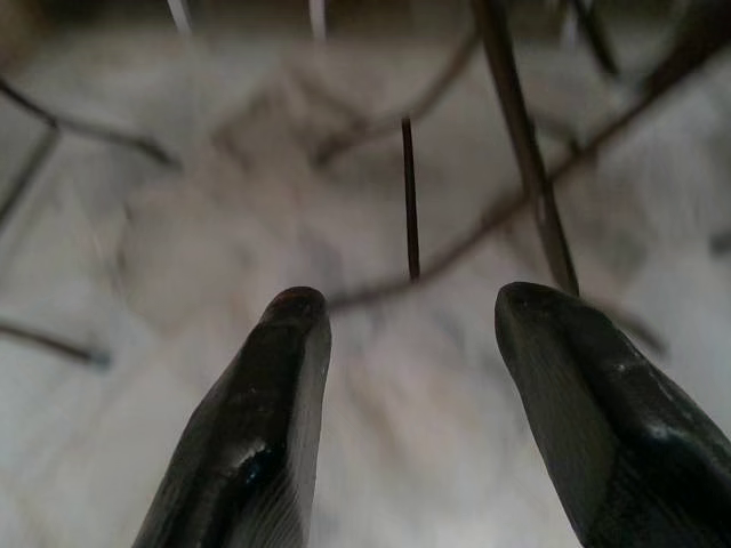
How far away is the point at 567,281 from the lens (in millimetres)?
738

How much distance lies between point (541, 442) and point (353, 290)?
0.734 m

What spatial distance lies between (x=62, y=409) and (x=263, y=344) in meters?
0.869

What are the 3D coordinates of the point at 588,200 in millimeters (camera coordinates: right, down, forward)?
(442, -141, 908)

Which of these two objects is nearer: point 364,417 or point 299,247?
point 364,417

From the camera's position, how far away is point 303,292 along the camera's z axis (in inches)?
3.73

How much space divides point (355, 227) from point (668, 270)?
1.909ft

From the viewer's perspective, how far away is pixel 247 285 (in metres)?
0.823

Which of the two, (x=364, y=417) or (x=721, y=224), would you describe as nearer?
(x=364, y=417)

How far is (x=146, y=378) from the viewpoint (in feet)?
2.518

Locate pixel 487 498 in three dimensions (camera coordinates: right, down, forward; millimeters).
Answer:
(174, 331, 661)

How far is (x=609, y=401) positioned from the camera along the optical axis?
60mm

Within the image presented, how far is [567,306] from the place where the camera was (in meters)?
0.079

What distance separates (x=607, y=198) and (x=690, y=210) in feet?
0.525

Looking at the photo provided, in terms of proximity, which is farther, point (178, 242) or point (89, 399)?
point (178, 242)

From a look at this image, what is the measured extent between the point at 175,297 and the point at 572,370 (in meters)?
0.843

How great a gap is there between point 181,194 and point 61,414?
0.449m

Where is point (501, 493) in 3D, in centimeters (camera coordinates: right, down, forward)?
(19.6, 32.5, 66.4)

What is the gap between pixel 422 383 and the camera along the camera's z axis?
754 millimetres

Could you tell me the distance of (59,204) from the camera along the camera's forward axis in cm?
91.2

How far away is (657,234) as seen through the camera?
86.9 centimetres
